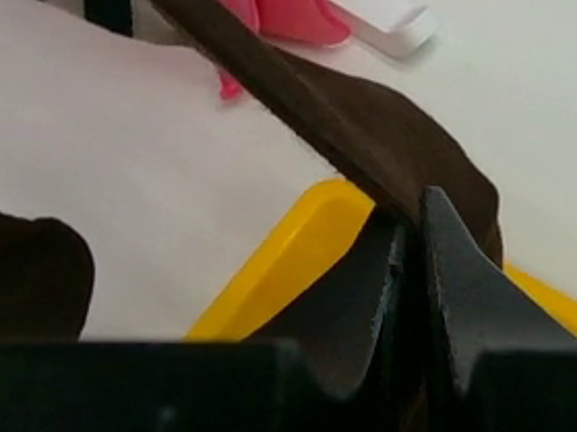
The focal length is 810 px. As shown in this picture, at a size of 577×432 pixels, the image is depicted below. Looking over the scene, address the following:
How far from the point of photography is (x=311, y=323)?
8.9cm

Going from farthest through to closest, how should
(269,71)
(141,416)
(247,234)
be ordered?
(247,234), (269,71), (141,416)

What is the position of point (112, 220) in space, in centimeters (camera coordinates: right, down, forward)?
(-9.1, 0.1, 45.4)

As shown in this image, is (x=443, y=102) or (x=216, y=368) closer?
(x=216, y=368)

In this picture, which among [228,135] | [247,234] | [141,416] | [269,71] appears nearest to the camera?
[141,416]

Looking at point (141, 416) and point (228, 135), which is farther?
point (228, 135)

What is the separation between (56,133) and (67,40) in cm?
7.4

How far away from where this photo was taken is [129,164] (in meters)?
0.472

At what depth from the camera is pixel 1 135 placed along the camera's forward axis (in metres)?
0.497

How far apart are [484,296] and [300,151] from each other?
368mm

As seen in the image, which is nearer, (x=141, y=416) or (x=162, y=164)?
(x=141, y=416)

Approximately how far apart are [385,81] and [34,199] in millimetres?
204

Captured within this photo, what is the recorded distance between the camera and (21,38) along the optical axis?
53.6cm

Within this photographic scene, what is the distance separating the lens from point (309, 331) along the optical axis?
0.087 metres

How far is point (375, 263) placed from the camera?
0.106 m

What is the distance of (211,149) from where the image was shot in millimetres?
468

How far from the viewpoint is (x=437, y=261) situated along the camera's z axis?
0.347 ft

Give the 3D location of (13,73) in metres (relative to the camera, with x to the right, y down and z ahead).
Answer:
(-0.166, -0.088, 0.522)

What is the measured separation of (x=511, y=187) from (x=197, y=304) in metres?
0.171

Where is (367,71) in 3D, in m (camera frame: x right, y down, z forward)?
(0.047, -0.086, 0.481)

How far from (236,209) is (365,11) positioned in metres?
0.143

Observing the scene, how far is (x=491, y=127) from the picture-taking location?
446 mm
